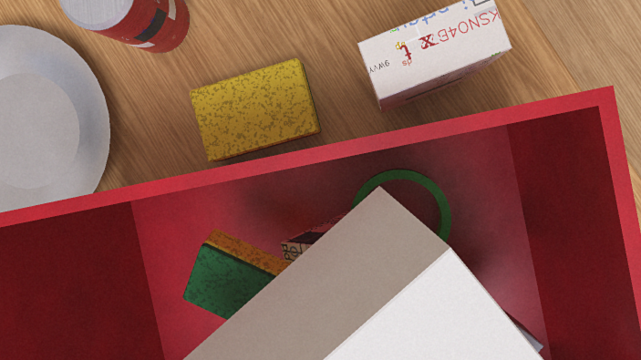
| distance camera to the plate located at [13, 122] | 54.8 cm |
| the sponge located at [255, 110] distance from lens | 48.9 cm |
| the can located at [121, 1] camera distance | 40.1 cm |
